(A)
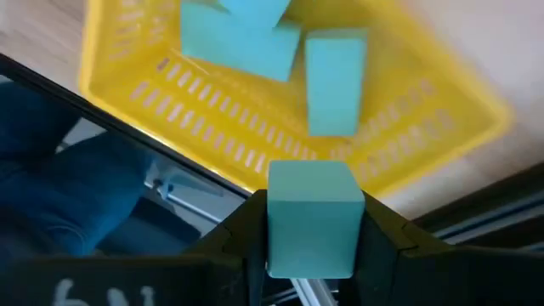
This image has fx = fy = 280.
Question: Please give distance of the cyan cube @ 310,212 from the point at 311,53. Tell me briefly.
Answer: Estimated: 9.1 centimetres.

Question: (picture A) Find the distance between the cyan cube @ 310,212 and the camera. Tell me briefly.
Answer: 8.3 centimetres from the camera.

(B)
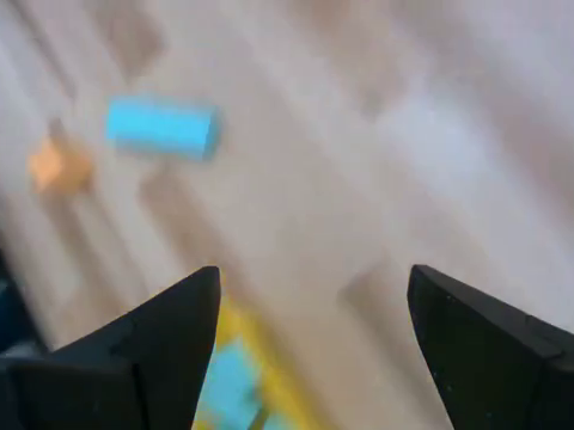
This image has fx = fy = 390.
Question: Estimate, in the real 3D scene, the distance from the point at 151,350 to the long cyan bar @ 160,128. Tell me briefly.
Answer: ~25.0 centimetres

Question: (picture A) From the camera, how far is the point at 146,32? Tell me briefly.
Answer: Depth: 14.8 centimetres.

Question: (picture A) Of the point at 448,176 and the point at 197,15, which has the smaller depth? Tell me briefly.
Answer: The point at 197,15 is nearer.

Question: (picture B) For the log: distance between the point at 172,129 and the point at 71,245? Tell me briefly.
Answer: It comes to 13.9 centimetres.

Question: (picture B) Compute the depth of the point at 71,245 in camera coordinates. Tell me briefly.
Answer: Close to 32.4 centimetres.

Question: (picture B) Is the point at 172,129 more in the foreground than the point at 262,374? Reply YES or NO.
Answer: NO

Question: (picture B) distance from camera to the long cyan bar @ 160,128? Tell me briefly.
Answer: Somewhere near 28.6 centimetres.

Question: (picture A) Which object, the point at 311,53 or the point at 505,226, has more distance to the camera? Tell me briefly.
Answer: The point at 505,226 is further.

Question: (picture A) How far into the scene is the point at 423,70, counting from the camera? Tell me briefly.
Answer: The depth is 15.1 centimetres.

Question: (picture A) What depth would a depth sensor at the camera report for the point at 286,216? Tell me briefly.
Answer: The depth is 8.3 centimetres.

